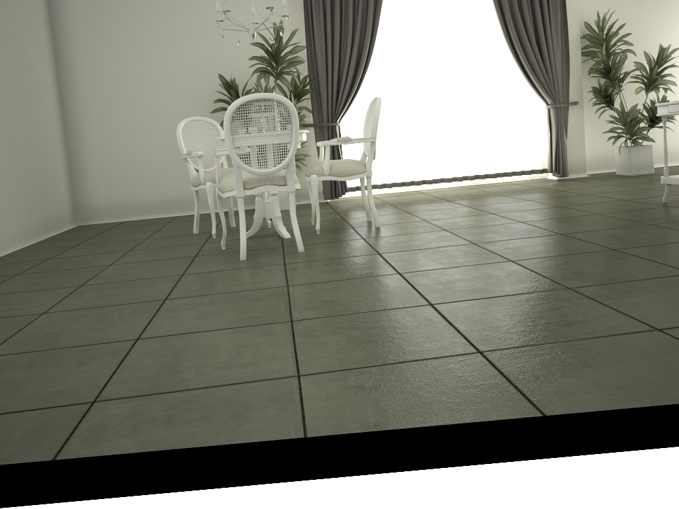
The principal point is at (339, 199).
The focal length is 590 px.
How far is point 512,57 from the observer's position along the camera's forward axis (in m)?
7.35

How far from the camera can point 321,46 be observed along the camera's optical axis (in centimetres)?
686

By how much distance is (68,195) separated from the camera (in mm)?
6760

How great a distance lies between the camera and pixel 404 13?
7.14m

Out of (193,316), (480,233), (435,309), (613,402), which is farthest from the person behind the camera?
(480,233)

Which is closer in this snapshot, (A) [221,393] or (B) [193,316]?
(A) [221,393]

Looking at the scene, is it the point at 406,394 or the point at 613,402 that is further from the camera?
the point at 406,394

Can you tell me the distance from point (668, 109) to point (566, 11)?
3058 millimetres

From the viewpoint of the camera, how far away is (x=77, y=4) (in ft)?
22.1

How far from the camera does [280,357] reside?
6.53 feet

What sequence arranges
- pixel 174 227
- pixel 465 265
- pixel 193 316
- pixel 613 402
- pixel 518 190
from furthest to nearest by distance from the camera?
1. pixel 518 190
2. pixel 174 227
3. pixel 465 265
4. pixel 193 316
5. pixel 613 402

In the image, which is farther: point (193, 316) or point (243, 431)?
point (193, 316)

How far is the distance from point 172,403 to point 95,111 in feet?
19.4

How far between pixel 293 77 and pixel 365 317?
4644mm

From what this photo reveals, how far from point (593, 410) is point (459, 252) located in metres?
2.06

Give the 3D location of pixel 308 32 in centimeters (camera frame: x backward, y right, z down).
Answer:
(-690, -37, -196)

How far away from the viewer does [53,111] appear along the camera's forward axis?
654 centimetres

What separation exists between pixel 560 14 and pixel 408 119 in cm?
227

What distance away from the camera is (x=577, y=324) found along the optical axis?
207 cm

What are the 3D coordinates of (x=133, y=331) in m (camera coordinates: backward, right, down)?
(-2.44, -0.86, 0.55)

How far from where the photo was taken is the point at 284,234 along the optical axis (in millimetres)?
4608

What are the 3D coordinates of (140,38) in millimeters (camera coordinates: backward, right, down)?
(-6842, -2321, -1876)

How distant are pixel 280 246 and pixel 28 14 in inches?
160
